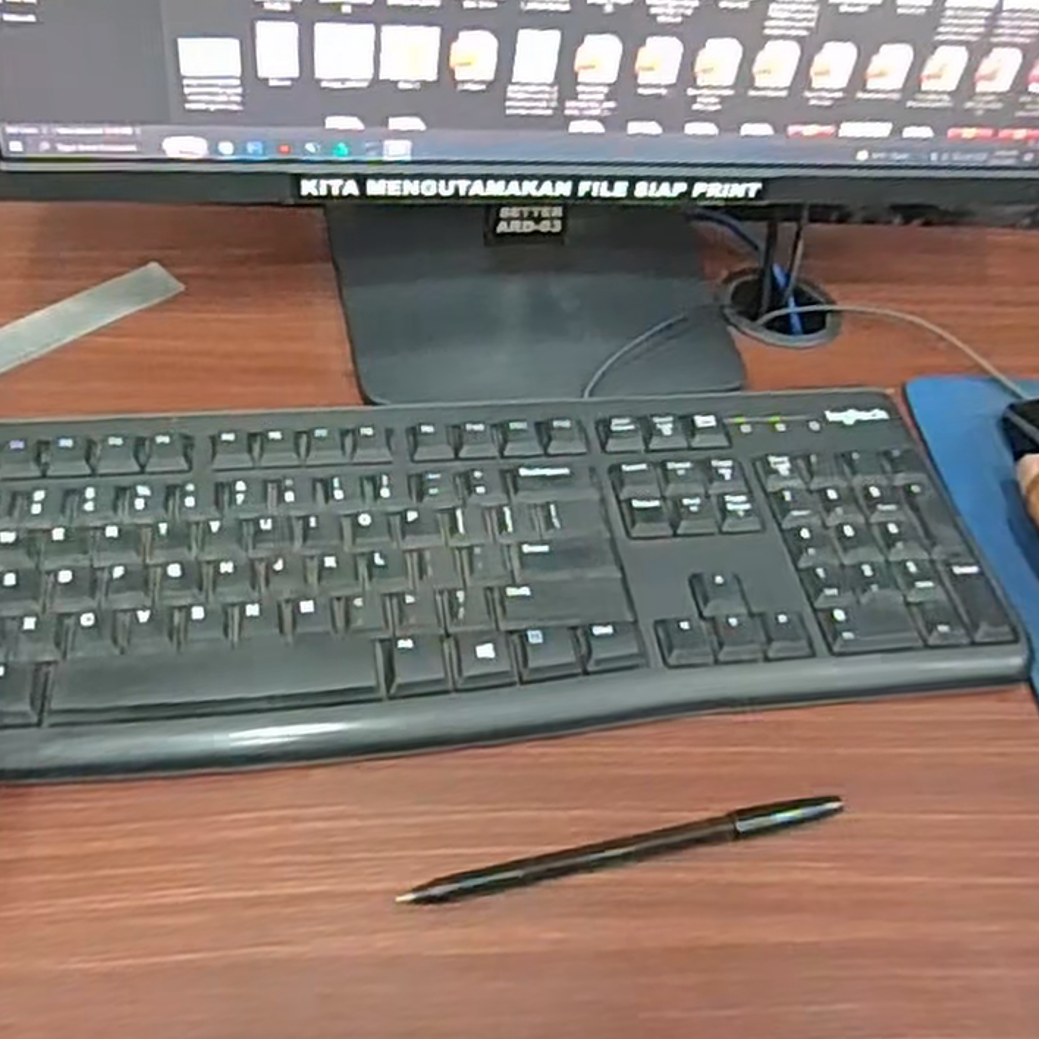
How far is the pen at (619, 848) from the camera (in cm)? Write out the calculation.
Edge pixels: (396, 902), (842, 800)
Physical size parallel to the image plane ≈ 15.0 cm
Size in pixels = √((842 − 396)² + (902 − 800)²) = 458 px
Focal length ≈ 1060 px
Distance = focal length × physical size ÷ size in pixels = 1060 × 15.0 ÷ 458 = 34.7 cm
